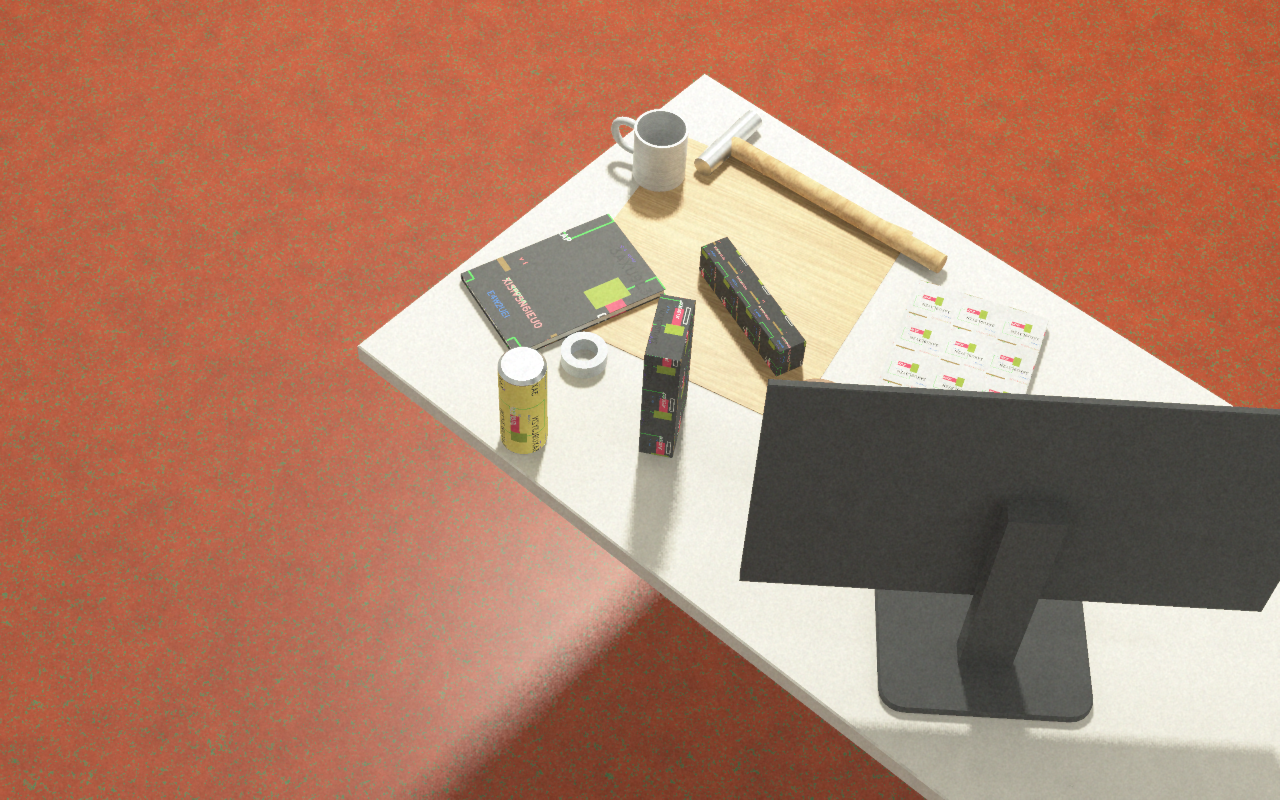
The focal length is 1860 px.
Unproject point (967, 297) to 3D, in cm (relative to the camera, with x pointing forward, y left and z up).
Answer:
(221.0, -38.9, 12.2)

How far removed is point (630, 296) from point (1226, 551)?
759 millimetres

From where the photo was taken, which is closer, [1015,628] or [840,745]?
[1015,628]

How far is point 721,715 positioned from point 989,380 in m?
0.770

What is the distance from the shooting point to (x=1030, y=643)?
193.7 centimetres

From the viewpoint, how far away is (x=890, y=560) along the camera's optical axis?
5.953 ft

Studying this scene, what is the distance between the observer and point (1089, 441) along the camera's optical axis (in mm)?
1643

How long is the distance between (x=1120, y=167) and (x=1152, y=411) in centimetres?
185.4

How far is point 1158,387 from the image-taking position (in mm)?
2159

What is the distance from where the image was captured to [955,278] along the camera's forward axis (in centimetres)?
224.8

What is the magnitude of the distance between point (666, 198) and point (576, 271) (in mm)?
172

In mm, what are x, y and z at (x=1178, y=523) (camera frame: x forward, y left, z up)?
(1739, -504, -115)

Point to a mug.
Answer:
(656, 148)

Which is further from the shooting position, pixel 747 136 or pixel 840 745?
pixel 840 745

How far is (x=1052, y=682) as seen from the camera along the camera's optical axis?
191.0 centimetres

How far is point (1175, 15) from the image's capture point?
3608 mm

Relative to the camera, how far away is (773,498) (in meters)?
1.738

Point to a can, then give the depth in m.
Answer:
(523,400), 1.985 m

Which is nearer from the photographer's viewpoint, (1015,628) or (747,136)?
(1015,628)
